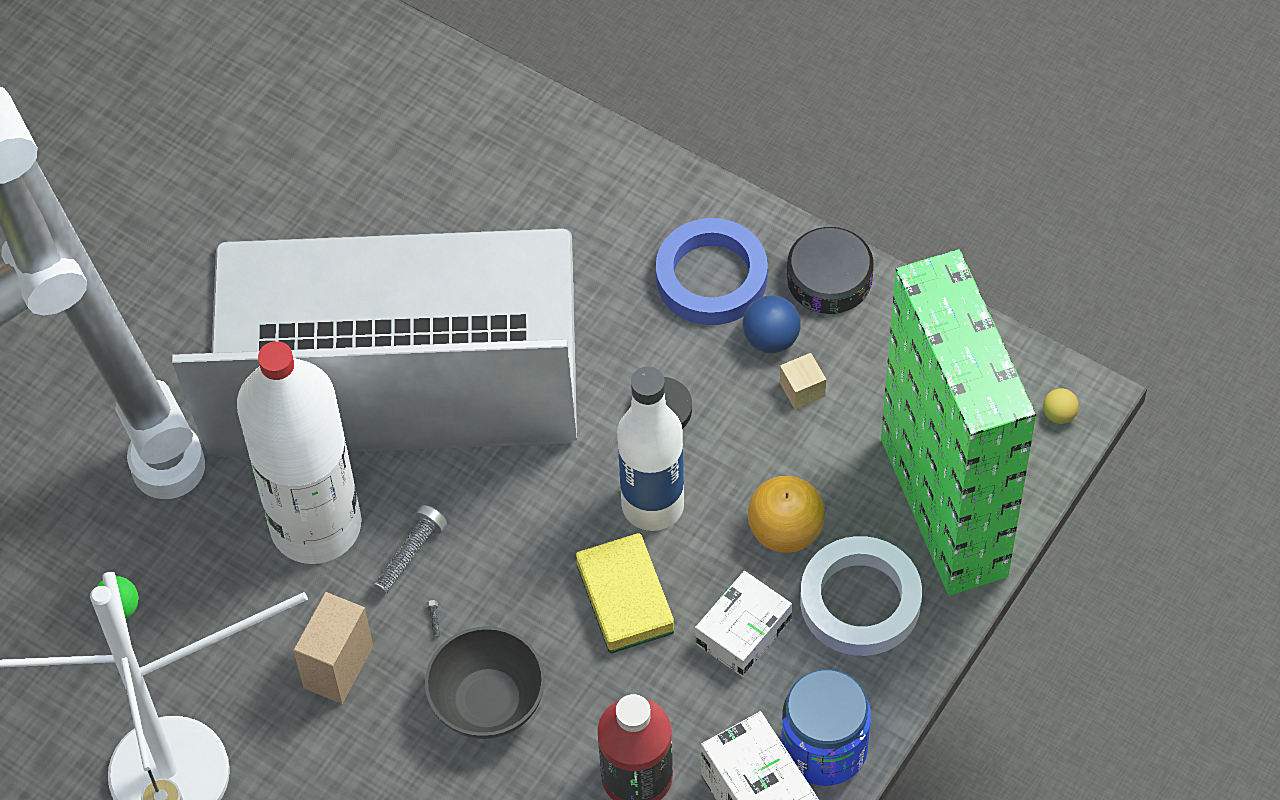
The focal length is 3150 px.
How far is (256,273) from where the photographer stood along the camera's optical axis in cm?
314.1

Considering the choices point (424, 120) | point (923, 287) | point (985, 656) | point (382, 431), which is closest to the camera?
point (923, 287)

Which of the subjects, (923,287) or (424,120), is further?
(424,120)

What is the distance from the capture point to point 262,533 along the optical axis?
3.007 metres

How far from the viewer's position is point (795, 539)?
2.939 m

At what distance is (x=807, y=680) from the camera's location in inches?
110.77

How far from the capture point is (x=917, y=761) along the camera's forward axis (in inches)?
140.40

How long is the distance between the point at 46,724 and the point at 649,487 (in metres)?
0.599

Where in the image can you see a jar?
(826, 726)

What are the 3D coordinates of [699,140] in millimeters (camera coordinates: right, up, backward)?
(75, 329, -4000)

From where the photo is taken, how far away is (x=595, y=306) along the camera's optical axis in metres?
3.126

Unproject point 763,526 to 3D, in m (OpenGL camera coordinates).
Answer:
(0.115, -0.118, -2.941)

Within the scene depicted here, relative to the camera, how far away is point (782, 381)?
3.064 m

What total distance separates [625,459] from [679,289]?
0.880 ft

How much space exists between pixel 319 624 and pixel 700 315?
1.673ft

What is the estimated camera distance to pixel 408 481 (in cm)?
303.2

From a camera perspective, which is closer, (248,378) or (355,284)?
(248,378)

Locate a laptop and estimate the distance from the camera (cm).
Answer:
(400, 311), 311.4 cm

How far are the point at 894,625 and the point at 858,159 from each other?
1181 mm
